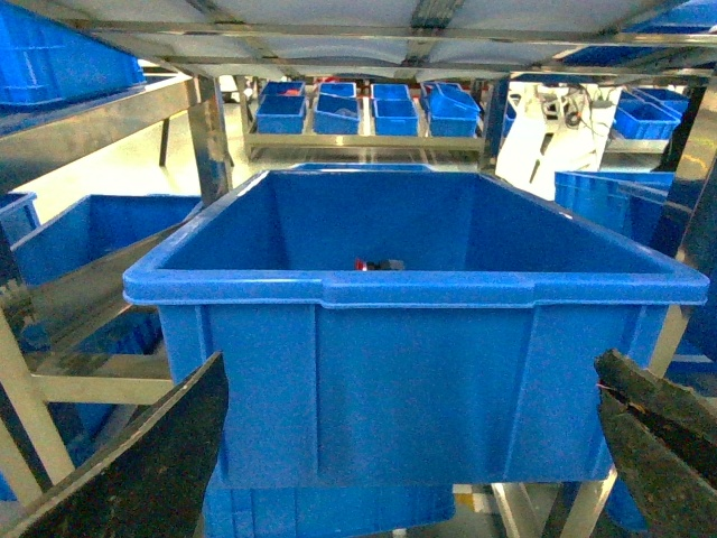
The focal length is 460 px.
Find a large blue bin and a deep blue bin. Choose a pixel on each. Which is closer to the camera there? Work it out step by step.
Large blue bin: at (444, 370), depth ≈ 29.1 cm
Deep blue bin: at (50, 66), depth ≈ 67.0 cm
Compare the depths: 29.1 < 67.0
Closer to the camera: large blue bin
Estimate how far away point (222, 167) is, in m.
1.066
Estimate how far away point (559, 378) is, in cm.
30.1
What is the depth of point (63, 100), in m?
0.694
